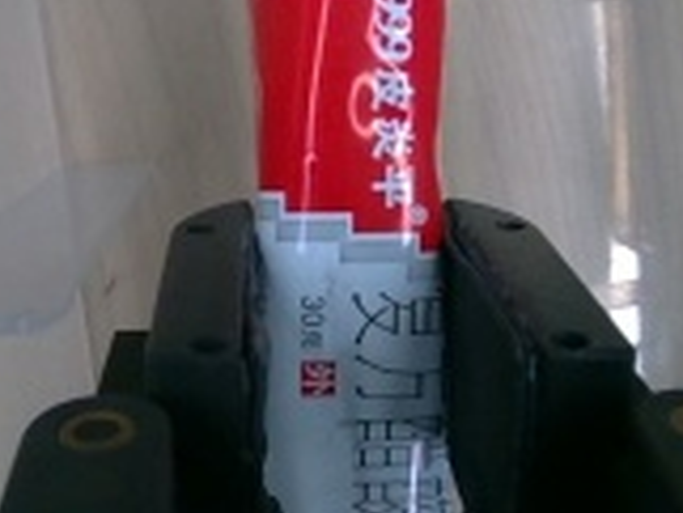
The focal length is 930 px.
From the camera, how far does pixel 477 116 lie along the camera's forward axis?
15.9 cm

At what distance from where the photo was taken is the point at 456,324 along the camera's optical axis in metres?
0.093

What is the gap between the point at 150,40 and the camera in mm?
150

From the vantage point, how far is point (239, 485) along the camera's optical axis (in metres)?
0.077

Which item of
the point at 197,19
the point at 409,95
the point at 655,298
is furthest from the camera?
the point at 655,298

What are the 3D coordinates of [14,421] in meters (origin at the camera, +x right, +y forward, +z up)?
(-0.060, 0.165, -0.030)

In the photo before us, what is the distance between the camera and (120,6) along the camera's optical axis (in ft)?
0.487

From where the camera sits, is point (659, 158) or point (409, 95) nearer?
point (409, 95)

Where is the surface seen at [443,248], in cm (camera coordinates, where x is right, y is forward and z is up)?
(1.0, 9.7, 0.1)

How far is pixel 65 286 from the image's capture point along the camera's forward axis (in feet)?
0.519

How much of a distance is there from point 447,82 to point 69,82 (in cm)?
6.4

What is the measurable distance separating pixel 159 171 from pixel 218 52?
0.89 inches

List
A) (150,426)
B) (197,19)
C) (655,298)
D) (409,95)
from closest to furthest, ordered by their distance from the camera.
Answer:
(150,426), (409,95), (197,19), (655,298)

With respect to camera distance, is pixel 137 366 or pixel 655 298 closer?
pixel 137 366

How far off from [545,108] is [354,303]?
0.081 m

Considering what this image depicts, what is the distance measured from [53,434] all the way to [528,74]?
0.113 m

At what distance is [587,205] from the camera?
16.5 centimetres

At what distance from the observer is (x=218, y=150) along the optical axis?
0.156m

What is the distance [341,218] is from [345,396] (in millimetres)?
18

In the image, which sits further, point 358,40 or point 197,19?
point 197,19

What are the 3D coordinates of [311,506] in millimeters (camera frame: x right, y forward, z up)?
(-3, 92, -25)

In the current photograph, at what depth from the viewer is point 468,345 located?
89mm
